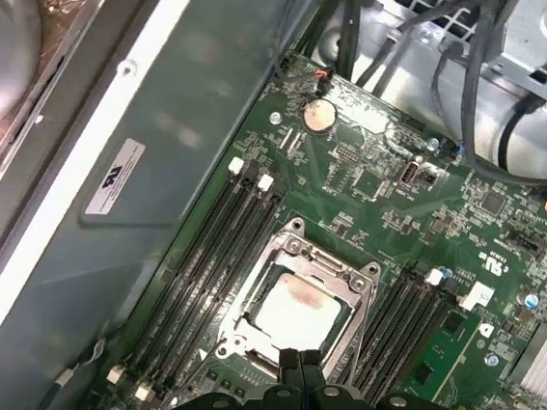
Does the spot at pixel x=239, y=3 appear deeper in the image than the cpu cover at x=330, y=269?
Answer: no
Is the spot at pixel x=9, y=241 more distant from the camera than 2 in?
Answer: yes
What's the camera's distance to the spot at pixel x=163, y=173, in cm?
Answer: Its depth is about 17.6 cm.
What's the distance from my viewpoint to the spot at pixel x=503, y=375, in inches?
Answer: That's 9.2 in.
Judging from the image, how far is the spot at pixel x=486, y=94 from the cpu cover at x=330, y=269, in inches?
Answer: Roughly 6.2 in in a straight line.
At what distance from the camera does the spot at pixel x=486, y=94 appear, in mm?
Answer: About 255 mm from the camera.
